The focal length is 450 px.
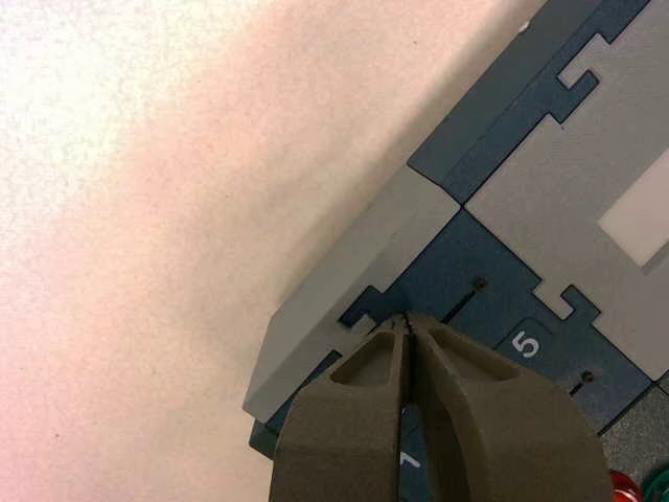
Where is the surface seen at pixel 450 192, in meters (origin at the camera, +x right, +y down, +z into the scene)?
(0.036, -0.018, 0.139)

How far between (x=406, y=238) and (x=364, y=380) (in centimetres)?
6.0

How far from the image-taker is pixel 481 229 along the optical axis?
0.461ft

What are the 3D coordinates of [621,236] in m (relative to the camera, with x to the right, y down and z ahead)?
(0.094, -0.005, 0.140)

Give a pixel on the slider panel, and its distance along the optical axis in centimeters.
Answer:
(477, 314), 14.6 centimeters

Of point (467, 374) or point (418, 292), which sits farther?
point (418, 292)

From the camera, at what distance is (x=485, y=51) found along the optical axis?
0.608 ft

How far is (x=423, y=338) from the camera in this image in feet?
0.374

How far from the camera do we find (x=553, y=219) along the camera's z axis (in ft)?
0.457

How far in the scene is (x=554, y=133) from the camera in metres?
0.134

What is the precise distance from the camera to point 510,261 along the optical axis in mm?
142

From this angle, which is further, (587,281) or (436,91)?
(436,91)

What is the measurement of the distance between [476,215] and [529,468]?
87 millimetres

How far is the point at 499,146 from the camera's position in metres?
0.136

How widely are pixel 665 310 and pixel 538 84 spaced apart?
8.9 cm

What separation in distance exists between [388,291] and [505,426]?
0.076 meters

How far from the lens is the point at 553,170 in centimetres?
13.7

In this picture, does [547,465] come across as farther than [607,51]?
No
